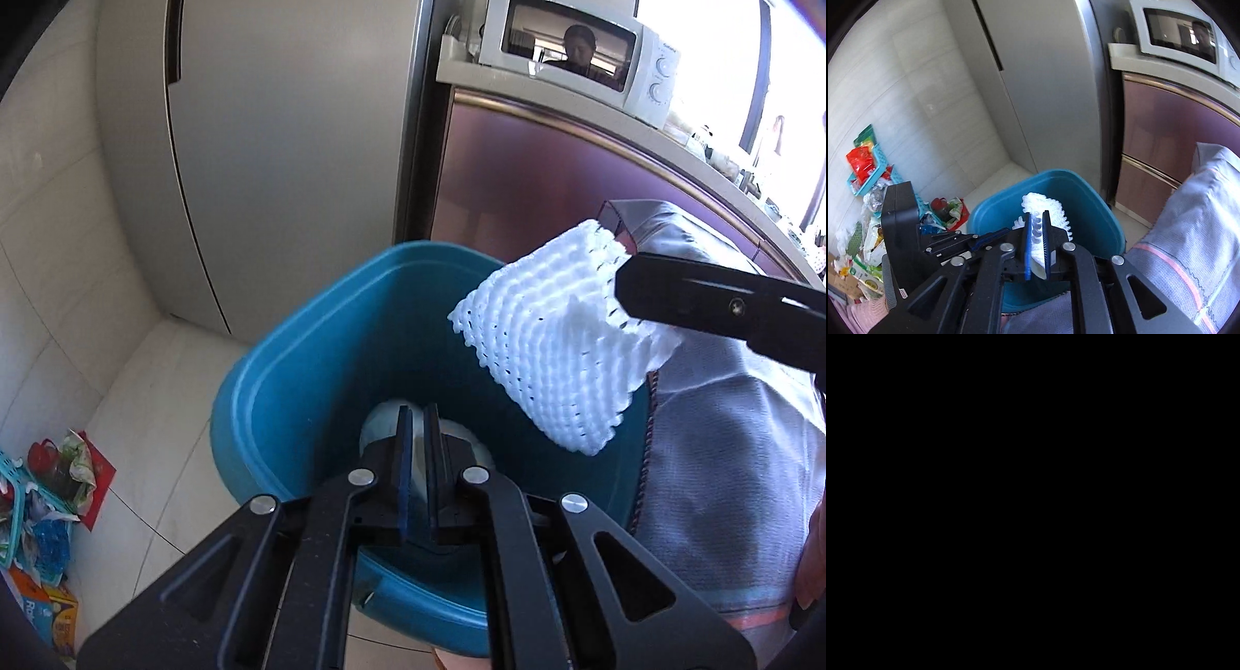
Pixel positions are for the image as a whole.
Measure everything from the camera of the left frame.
Q1. Which has more distance from the camera: the point at (172, 350) or the blue bin at (310, 361)?
A1. the point at (172, 350)

Q2. Figure out the depth difference between the point at (178, 139) and the closer point at (440, 345)
(in cm)
A2. roughly 17.9 cm

Q3. Find the depth of the point at (411, 282). (in cm)
A3. roughly 21.3 cm

Q4. Camera-to-point at (450, 271) range in cm?
A4. roughly 21.2 cm

Q5. Please determine how far apart the point at (172, 350) and the blue bin at (310, 361) are. (in cm)
A5. roughly 105.2 cm

